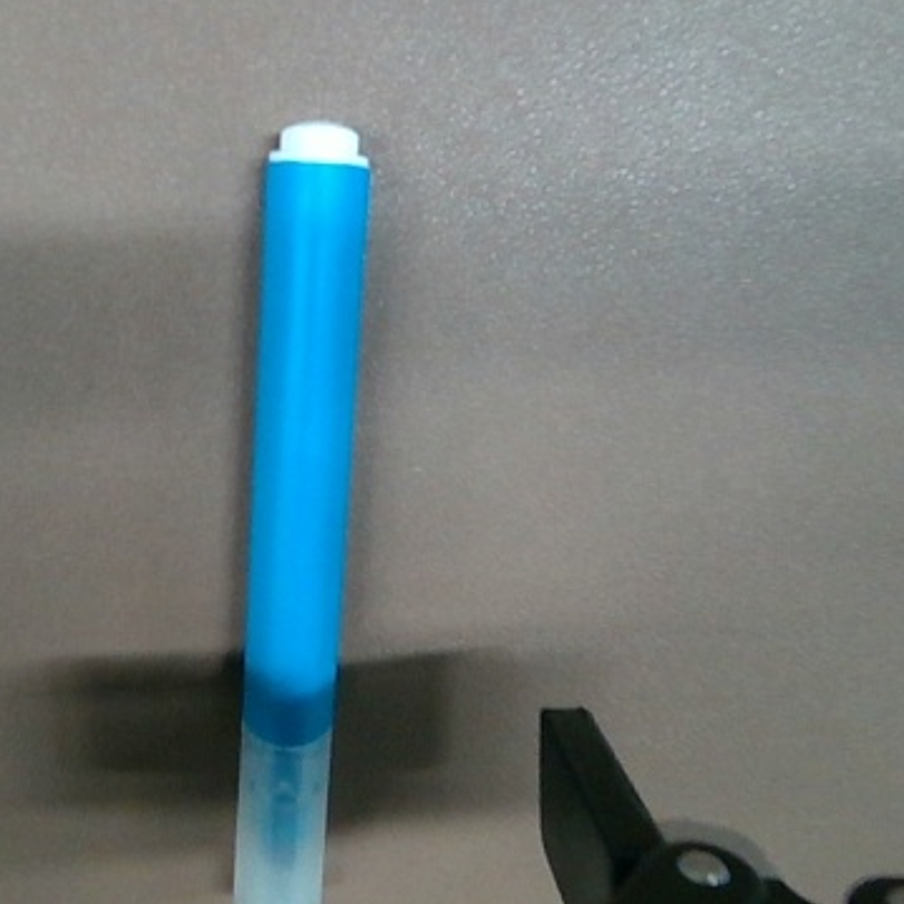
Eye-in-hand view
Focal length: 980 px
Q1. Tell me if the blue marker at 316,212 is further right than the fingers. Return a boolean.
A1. true

